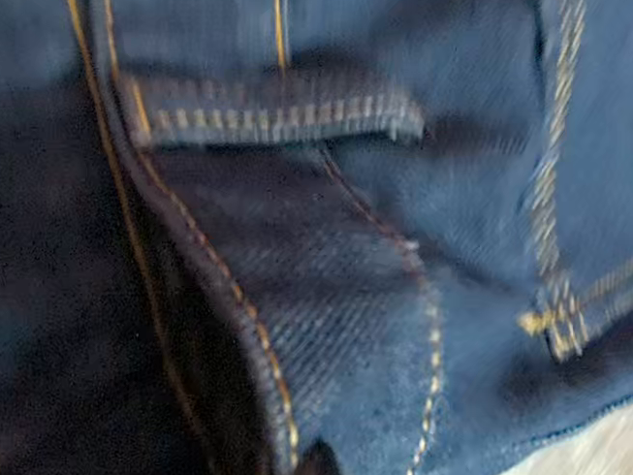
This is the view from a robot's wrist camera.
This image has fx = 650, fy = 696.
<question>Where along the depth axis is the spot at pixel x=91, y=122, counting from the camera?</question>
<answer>around 113 mm</answer>
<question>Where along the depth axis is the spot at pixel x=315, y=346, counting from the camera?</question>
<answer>around 104 mm</answer>
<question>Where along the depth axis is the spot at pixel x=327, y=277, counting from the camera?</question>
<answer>around 113 mm</answer>
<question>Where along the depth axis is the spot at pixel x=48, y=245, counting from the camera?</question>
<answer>around 113 mm</answer>
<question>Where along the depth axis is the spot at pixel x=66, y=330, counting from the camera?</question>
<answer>around 117 mm</answer>
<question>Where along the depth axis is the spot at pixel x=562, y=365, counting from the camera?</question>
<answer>around 192 mm</answer>
